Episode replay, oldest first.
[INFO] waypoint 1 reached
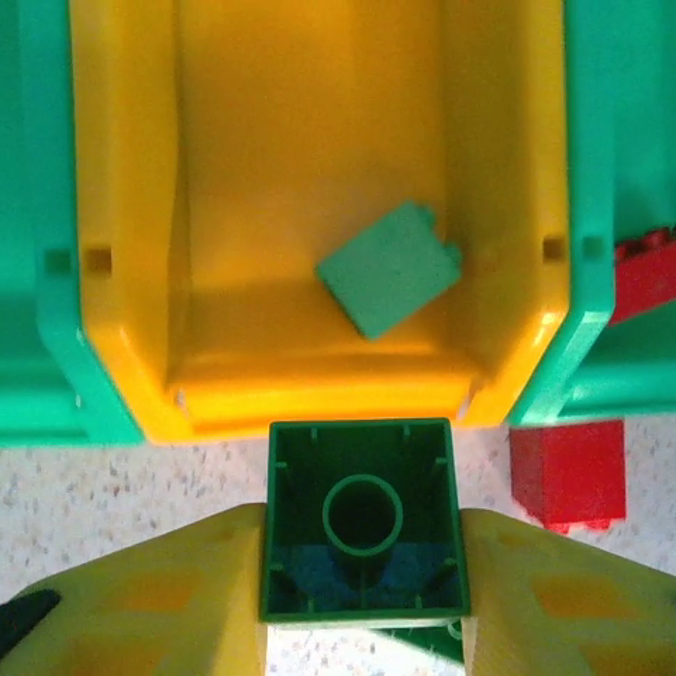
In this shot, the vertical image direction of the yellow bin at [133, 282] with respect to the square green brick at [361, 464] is up.
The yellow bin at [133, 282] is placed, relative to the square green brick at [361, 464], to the left in this shot.
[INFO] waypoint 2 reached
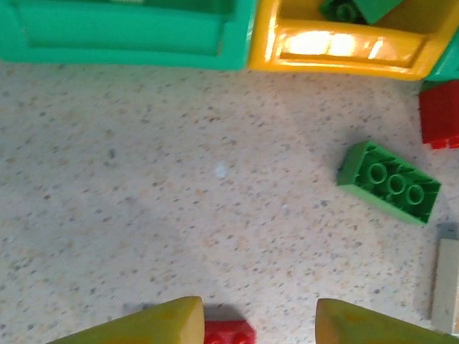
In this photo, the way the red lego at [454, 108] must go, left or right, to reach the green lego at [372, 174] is left.
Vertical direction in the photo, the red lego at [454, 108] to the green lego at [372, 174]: down.
